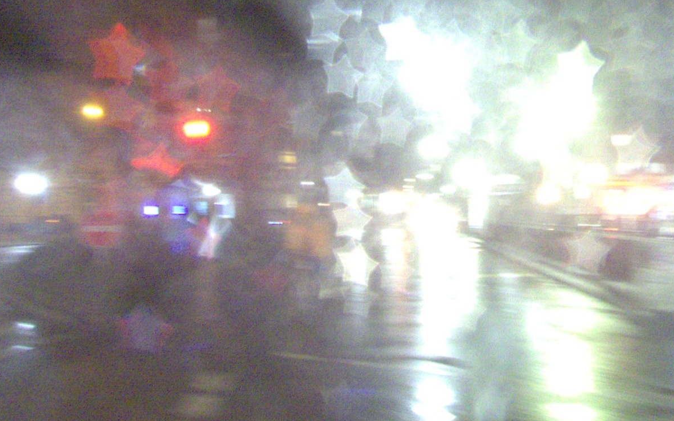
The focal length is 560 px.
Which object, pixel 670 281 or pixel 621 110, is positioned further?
pixel 621 110

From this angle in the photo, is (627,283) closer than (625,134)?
Yes

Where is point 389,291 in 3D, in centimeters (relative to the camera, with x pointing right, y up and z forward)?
(105, -154, 1092)

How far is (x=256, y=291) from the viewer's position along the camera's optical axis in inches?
434

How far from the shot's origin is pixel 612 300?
8446 mm

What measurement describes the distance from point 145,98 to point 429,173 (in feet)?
142

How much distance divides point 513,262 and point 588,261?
190 inches

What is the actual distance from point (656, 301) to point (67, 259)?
30.8 feet

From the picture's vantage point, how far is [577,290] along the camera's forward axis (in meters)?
9.77

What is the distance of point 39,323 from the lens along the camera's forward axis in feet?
30.7

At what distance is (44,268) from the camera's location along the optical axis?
10.3m

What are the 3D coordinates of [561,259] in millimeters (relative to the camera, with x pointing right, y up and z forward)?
(5145, -1087, 12431)

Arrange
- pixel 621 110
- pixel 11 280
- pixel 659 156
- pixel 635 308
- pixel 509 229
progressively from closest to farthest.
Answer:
pixel 635 308, pixel 11 280, pixel 509 229, pixel 659 156, pixel 621 110

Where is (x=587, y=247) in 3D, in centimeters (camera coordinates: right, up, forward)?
(495, -71, 1068)

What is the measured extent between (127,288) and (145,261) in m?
0.78

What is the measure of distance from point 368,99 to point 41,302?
95.6 ft

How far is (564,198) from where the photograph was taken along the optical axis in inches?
2600

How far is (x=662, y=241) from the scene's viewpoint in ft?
87.5

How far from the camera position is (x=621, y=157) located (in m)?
55.9

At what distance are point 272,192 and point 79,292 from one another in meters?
45.3

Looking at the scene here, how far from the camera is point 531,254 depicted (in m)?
15.5

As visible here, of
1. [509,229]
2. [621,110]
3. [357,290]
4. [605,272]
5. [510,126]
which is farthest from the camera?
[621,110]

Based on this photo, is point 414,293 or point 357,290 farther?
point 357,290
